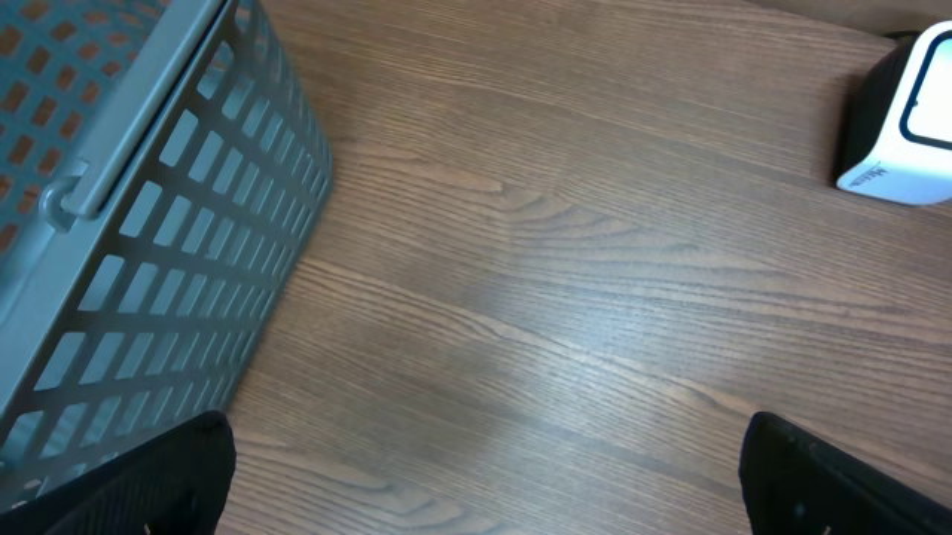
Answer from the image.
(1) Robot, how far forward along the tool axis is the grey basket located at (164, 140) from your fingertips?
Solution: approx. 13.5 cm
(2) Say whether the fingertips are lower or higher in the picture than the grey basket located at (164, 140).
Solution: lower
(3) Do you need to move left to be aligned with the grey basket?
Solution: yes
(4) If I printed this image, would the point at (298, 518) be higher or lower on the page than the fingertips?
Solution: lower
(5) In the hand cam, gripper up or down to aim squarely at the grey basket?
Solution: up
